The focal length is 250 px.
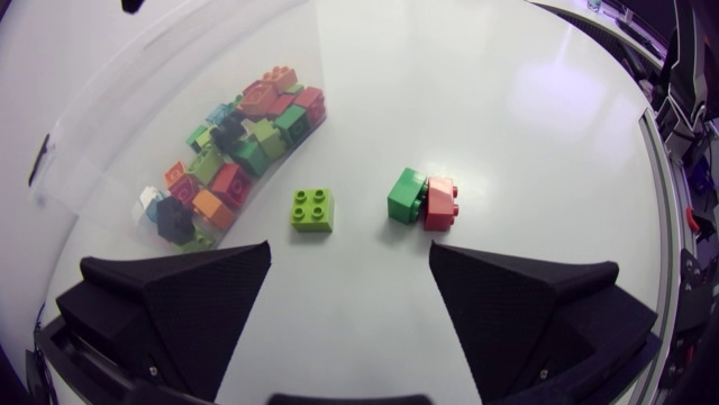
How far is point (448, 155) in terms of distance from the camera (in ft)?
0.773

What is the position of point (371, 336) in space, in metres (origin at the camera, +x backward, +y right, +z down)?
(-0.160, 0.016, 0.111)

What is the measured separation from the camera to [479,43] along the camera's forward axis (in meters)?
0.355

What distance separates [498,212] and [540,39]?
1.514 ft

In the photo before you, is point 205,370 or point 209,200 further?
point 209,200

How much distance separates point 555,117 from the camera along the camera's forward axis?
0.241m

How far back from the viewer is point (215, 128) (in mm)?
166

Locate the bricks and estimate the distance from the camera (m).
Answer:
(242, 146), 0.200 m

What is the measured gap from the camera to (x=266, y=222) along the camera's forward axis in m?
0.227

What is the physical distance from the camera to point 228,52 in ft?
0.465

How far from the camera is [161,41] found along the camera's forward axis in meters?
0.092

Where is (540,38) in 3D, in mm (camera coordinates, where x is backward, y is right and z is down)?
(-363, 412, -310)

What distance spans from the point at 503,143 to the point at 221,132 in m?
0.267

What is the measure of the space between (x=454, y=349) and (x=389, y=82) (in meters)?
0.304

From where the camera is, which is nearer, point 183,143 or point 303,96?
point 183,143

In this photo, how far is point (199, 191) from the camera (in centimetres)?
17.7

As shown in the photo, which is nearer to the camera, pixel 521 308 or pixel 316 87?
pixel 521 308

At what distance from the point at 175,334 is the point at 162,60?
0.133m
